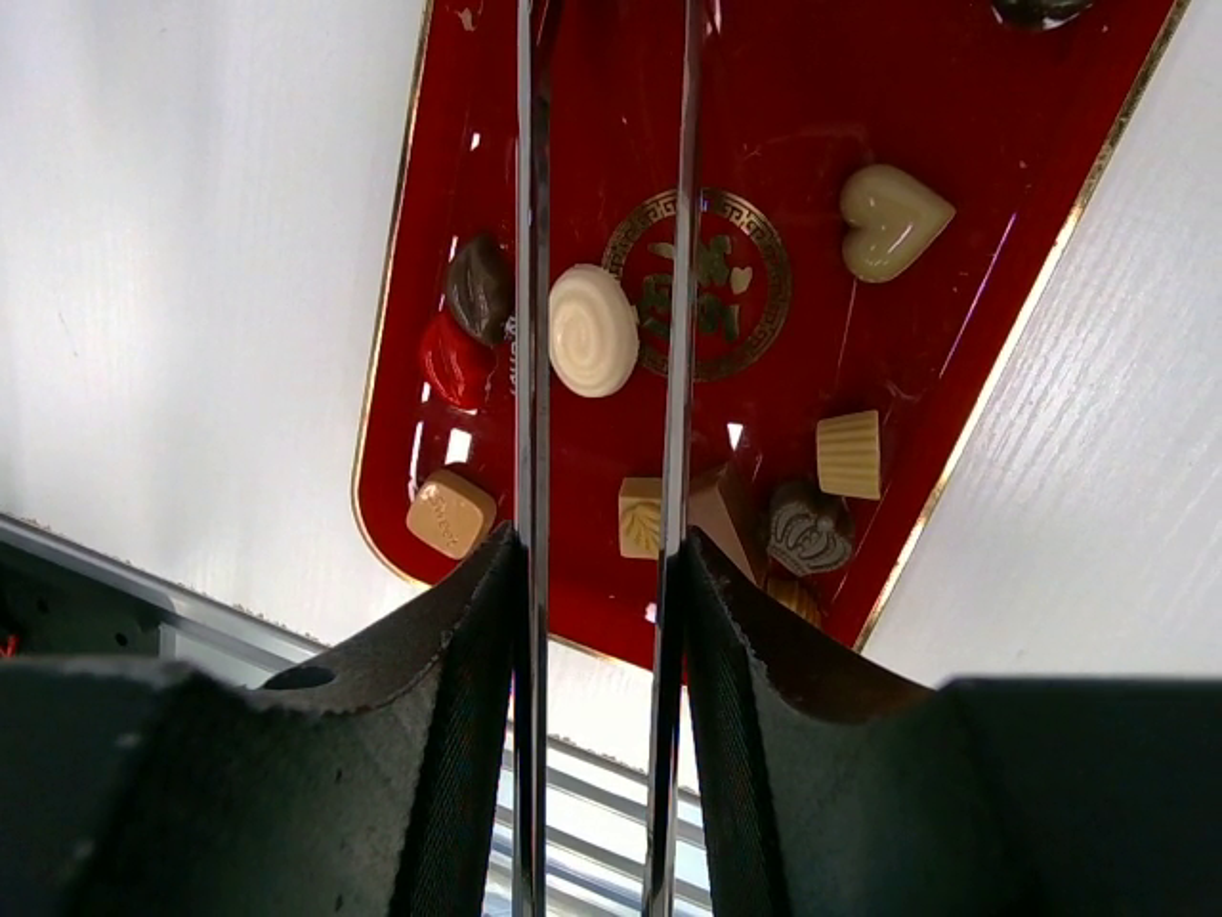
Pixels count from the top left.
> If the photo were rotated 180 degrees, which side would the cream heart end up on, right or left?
Left
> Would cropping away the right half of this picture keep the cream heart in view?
No
